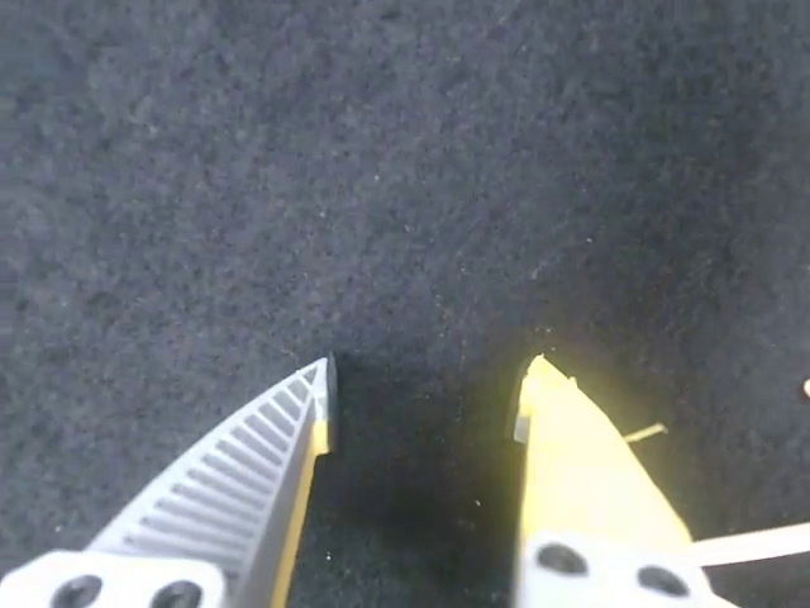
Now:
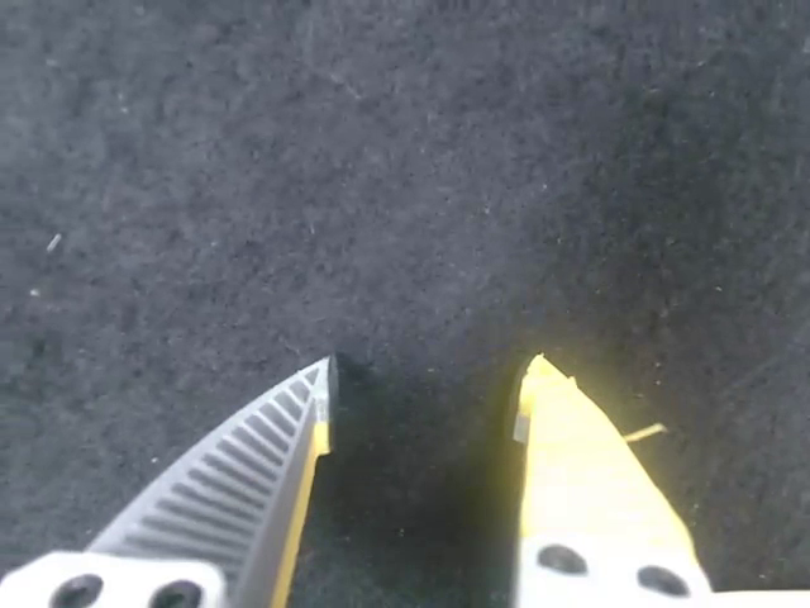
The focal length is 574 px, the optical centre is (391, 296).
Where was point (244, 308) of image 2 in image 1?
[110, 361]
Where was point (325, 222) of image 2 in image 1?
[168, 259]
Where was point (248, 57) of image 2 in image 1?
[53, 119]
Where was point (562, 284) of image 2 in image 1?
[424, 269]
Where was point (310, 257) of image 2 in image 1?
[163, 297]
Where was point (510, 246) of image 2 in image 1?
[360, 242]
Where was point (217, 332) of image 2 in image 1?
[89, 390]
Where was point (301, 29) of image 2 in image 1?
[96, 81]
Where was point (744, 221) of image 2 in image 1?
[594, 165]
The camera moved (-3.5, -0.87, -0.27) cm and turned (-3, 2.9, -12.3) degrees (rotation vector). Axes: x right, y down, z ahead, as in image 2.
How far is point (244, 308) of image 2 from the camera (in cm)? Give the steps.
In image 1: (110, 361)
Lens distortion: small
Corrected for the turn = (110, 361) rotated by (3, -2.9, 12.3) degrees = (69, 266)
Parallax in x = 69 − 244 = -175 px
Pixels from centre = 69 − 391 = -322 px
Depth = (focal length × move right − pixels from centre × move ahead) ÷ parallax = (574 × (-3.5) − (-322) × (-0.27)) ÷ (-175) = (-2009 − 86.94) ÷ (-175) = -2095.94 ÷ (-175) = 12.0 cm
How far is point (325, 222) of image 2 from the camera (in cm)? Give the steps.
In image 1: (168, 259)
Lens distortion: small
Corrected for the turn = (168, 259) rotated by (3, -2.9, 12.3) degrees = (149, 177)
Parallax in x = 149 − 325 = -176 px
Pixels from centre = 149 − 391 = -242 px
Depth = (focal length × move right − pixels from centre × move ahead) ÷ parallax = (574 × (-3.5) − (-242) × (-0.27)) ÷ (-176) = (-2009 − 65.34) ÷ (-176) = -2074.34 ÷ (-176) = 11.8 cm
